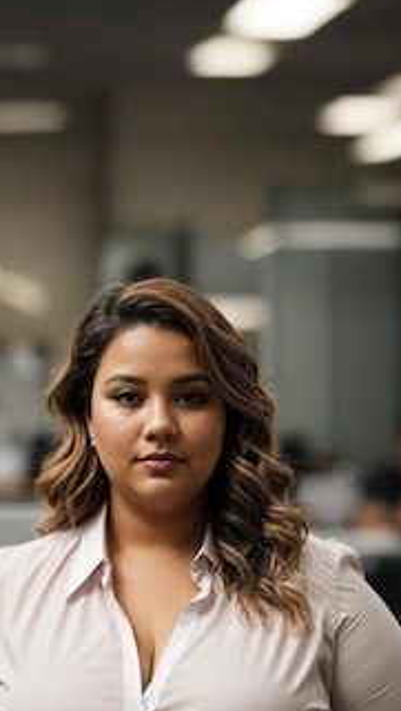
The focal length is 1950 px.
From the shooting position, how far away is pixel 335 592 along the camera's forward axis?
243cm

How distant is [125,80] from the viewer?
1341cm

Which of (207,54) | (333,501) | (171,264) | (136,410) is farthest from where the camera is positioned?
(171,264)

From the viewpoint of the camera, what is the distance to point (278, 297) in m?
15.1

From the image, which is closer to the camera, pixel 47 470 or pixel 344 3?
pixel 47 470

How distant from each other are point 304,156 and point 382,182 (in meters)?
0.73

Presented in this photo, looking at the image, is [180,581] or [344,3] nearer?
[180,581]

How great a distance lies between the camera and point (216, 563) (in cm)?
243

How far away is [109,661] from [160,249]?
12.5 m

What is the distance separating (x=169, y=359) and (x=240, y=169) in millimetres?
12597

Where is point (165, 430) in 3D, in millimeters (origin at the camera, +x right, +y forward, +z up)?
(-43, 2349, -91)

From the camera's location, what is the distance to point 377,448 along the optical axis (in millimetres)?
15273

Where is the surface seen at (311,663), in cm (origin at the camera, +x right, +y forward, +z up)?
(13, 236, -37)

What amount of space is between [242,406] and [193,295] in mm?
152

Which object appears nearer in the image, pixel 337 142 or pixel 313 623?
pixel 313 623

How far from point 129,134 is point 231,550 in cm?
1251

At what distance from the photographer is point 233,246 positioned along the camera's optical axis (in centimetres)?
1512

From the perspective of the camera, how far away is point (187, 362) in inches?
94.4

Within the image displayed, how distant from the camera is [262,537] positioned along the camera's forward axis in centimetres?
247

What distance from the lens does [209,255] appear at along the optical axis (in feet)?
49.3

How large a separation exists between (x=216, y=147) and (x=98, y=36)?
331 cm

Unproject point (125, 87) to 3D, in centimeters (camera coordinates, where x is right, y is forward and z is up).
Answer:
(-54, 1408, 194)

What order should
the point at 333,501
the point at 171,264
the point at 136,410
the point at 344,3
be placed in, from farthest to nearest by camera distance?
the point at 171,264
the point at 333,501
the point at 344,3
the point at 136,410
